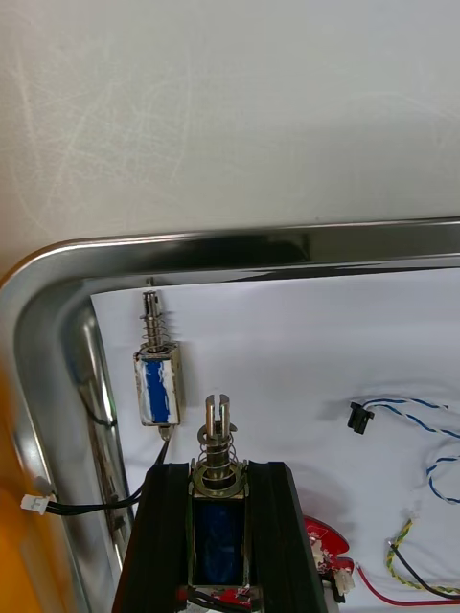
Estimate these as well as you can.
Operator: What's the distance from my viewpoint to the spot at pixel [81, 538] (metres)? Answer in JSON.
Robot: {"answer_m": 0.162}
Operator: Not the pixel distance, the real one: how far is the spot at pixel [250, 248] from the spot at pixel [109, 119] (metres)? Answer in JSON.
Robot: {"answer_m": 0.066}
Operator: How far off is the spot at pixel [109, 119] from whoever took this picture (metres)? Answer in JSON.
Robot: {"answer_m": 0.125}
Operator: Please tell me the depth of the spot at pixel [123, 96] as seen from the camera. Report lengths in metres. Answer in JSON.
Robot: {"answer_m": 0.123}
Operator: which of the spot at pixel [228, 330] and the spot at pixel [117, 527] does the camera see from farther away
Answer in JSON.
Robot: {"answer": "spot at pixel [117, 527]"}
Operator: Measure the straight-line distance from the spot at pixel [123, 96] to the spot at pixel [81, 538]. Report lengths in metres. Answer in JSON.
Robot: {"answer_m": 0.178}
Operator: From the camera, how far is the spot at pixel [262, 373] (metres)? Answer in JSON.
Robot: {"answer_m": 0.158}
